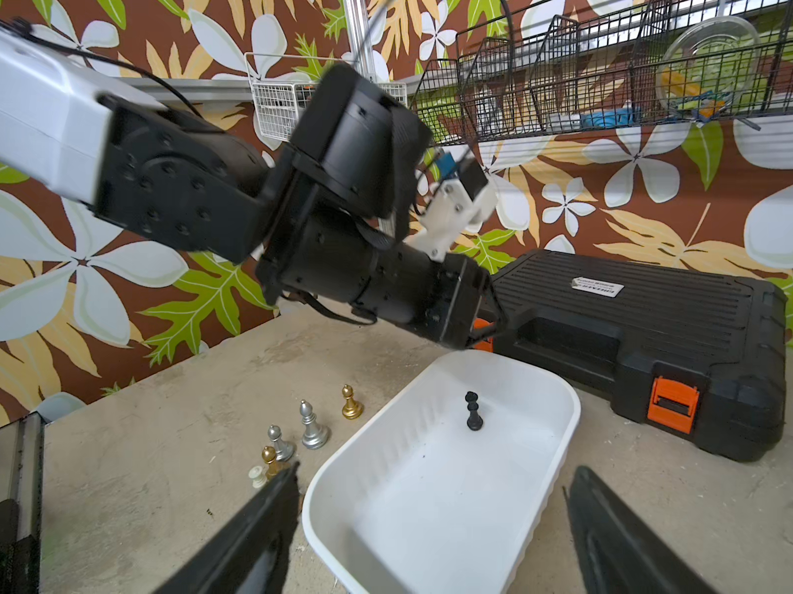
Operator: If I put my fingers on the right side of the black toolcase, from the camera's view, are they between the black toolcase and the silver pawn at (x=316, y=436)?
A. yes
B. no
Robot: B
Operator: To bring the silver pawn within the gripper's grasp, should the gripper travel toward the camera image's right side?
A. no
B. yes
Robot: A
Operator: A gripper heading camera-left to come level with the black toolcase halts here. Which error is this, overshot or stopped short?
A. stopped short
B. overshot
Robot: B
